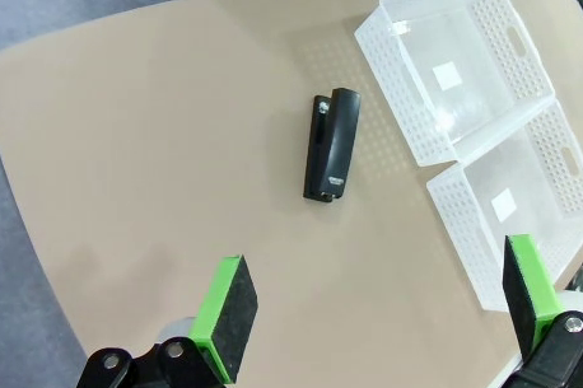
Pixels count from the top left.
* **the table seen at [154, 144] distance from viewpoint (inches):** 16.2
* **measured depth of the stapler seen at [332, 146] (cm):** 46.1
